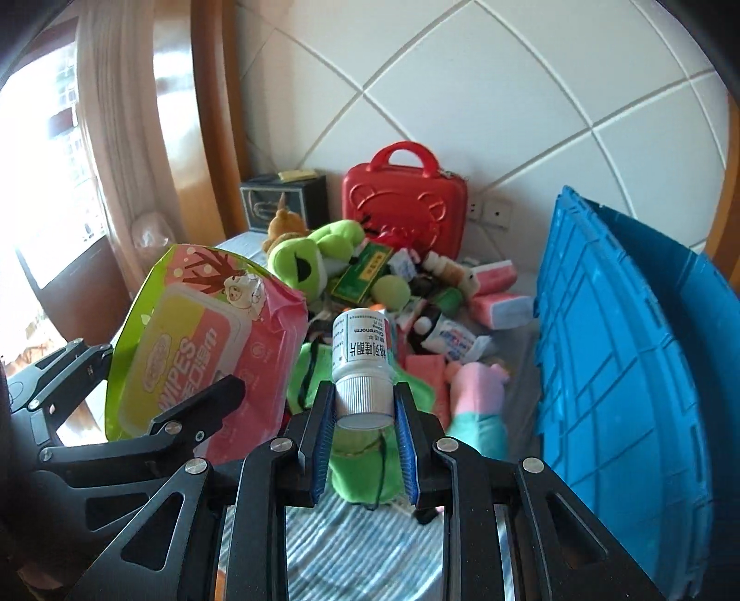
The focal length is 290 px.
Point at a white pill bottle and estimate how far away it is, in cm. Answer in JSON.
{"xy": [363, 374], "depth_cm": 11.5}
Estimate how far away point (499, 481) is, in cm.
6.1
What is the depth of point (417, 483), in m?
0.065
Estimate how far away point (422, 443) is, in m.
0.079
